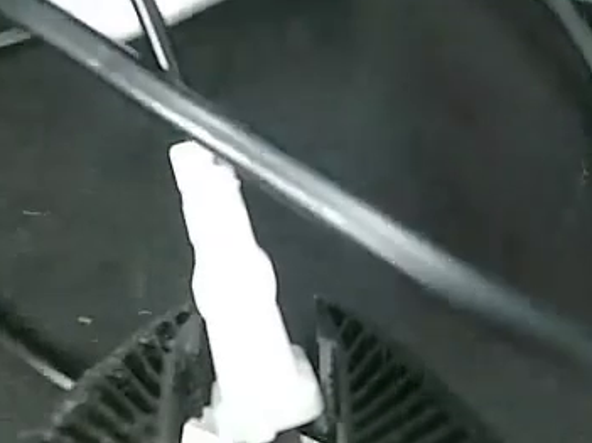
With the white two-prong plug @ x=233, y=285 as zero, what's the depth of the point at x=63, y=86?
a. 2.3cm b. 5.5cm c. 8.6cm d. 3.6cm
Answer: d.
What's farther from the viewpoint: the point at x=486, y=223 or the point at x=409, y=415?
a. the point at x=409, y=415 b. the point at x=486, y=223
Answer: b.
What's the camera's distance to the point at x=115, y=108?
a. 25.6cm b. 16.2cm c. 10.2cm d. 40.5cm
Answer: b.
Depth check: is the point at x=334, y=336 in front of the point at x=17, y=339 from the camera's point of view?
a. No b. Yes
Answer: b.
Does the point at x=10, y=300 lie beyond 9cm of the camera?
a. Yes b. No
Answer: a.
